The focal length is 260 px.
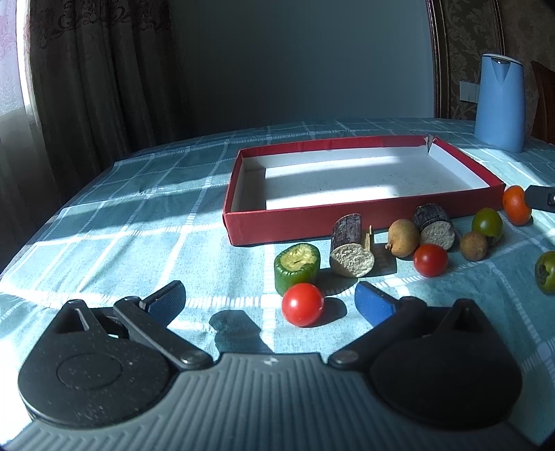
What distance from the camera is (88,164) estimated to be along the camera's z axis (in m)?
0.748

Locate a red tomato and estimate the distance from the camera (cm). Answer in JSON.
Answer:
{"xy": [302, 304], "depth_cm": 14.4}

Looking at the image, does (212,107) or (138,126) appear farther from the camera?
(212,107)

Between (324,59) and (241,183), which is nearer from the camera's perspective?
(241,183)

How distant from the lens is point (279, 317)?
16.1 cm

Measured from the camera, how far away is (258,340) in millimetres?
147

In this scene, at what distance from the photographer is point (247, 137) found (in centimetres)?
54.9

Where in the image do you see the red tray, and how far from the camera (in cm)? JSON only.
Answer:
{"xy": [289, 224], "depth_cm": 22.0}

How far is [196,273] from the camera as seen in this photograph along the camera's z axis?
0.683 feet

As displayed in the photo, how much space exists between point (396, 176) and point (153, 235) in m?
0.316

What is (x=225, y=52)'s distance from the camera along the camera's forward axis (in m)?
1.079

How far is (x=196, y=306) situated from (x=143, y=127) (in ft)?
3.288

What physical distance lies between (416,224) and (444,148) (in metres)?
0.235

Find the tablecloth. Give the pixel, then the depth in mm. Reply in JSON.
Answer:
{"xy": [121, 226], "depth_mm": 294}

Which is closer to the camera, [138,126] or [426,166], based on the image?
[426,166]

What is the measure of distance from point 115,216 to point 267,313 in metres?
0.276

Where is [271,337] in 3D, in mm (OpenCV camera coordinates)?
(1, 72, 148)

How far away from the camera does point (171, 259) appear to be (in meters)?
0.228

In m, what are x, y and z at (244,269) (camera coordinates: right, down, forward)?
(-0.021, 0.040, 0.207)

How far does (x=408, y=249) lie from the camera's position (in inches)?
7.21
